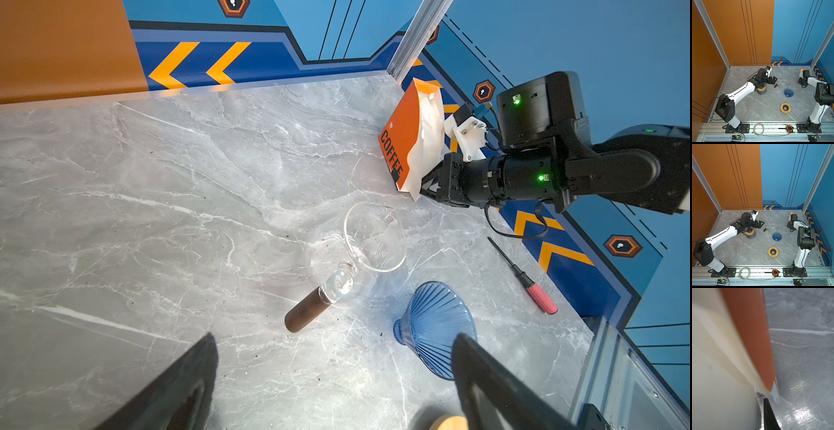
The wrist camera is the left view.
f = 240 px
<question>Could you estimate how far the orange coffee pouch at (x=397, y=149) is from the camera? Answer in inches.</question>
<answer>17.5 in.</answer>
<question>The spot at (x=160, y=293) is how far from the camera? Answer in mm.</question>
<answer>258 mm.</answer>
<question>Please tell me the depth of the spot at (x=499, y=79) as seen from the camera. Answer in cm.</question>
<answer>52.8 cm.</answer>
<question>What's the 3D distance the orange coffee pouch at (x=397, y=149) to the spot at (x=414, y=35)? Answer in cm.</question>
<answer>36.1 cm.</answer>
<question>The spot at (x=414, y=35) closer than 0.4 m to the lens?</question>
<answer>Nope.</answer>
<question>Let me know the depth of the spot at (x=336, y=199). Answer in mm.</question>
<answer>398 mm.</answer>
